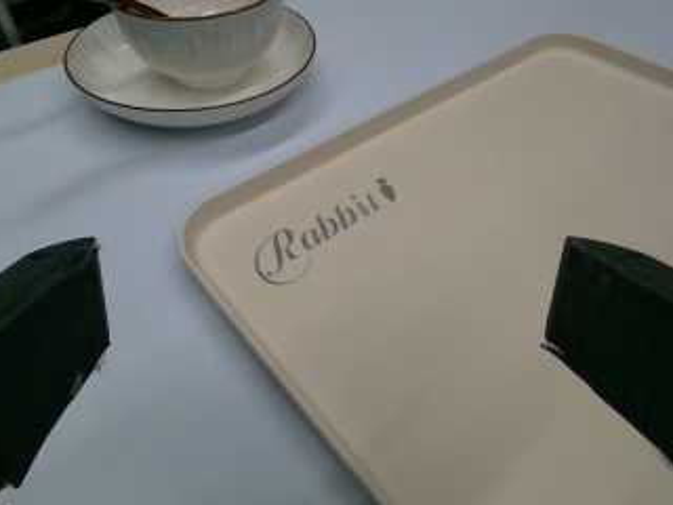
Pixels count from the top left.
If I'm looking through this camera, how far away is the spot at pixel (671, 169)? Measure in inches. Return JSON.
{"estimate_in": 11.9}
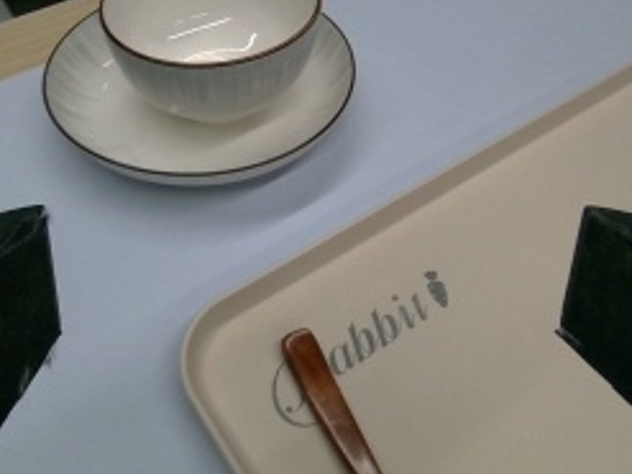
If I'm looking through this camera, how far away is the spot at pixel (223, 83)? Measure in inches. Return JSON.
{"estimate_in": 10.2}
